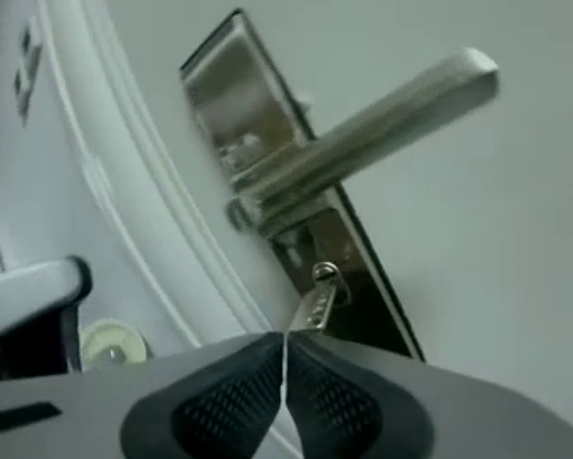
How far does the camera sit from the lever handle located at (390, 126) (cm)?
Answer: Approximately 7.9cm
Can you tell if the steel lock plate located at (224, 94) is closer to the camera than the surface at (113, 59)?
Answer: Yes
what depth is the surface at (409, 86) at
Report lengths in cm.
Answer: Approximately 7.1cm
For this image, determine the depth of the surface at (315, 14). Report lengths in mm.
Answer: Approximately 123mm
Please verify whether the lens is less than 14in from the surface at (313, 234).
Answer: Yes
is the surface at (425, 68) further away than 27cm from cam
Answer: No
